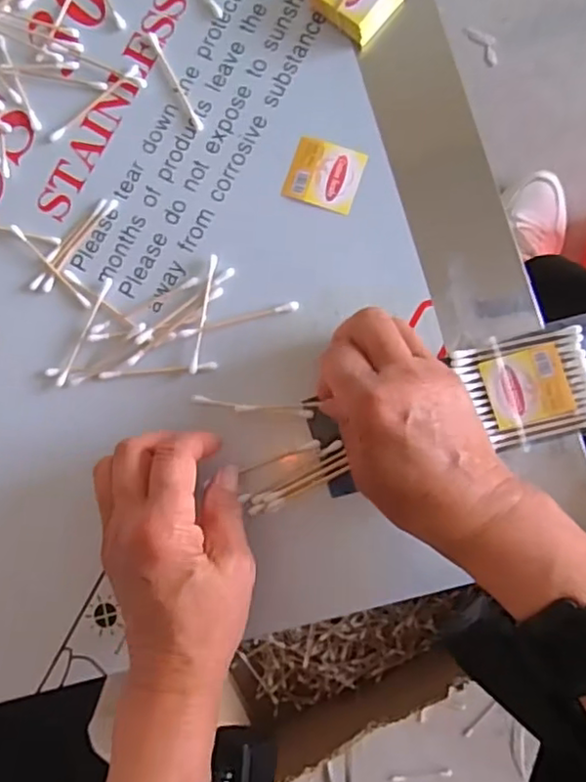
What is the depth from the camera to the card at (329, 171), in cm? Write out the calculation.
Edge pixels: (290, 164), (358, 187)
Actual span parallel to the image plane ≈ 4.4 cm
Apparent span = √((358 - 290)² + (187 - 164)²) = 72 px
Focal length ≈ 620 px
Depth = focal length · actual span / apparent span = 620 · 4.4 / 72 = 37.9 cm
